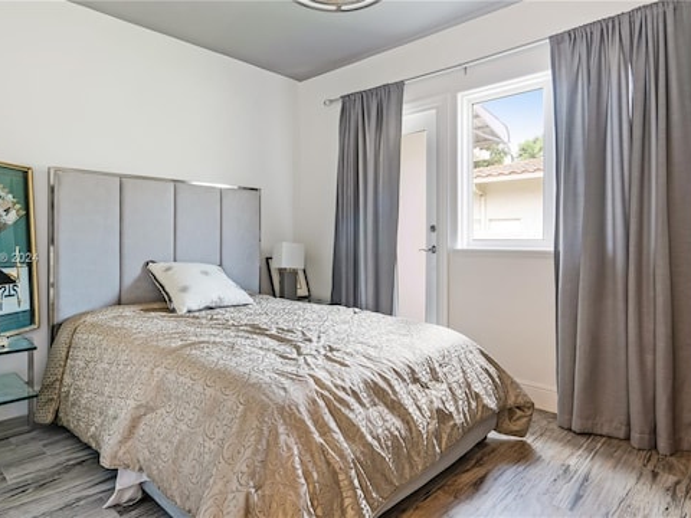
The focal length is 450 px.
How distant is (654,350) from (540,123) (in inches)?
60.3

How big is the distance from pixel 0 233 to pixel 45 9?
144 cm

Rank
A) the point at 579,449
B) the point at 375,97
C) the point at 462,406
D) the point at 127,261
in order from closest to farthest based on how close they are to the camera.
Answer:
the point at 462,406 → the point at 579,449 → the point at 127,261 → the point at 375,97

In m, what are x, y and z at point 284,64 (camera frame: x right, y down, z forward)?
(-0.54, -1.71, 3.89)

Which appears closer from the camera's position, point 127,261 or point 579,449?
point 579,449

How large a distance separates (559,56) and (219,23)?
2243mm

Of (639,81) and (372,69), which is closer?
(639,81)

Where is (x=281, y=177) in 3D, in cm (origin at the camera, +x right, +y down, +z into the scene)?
(-61, -76, 418)

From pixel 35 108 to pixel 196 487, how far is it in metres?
2.51

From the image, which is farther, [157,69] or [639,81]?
[157,69]

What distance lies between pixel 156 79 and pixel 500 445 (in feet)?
10.8

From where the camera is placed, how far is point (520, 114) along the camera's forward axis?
3.13m

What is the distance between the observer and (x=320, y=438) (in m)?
1.39

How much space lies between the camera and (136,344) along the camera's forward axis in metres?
1.97

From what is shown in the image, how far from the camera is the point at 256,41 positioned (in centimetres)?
342

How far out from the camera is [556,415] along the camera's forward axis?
2.87 m

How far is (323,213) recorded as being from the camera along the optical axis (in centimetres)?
413

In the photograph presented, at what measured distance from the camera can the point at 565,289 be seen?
270 cm

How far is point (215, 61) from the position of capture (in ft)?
11.8

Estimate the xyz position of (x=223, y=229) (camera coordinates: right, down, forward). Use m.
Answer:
(-0.97, -0.23, 3.48)

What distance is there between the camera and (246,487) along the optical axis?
4.10ft

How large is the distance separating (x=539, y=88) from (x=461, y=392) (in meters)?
2.12

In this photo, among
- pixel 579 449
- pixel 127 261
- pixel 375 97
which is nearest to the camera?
pixel 579 449
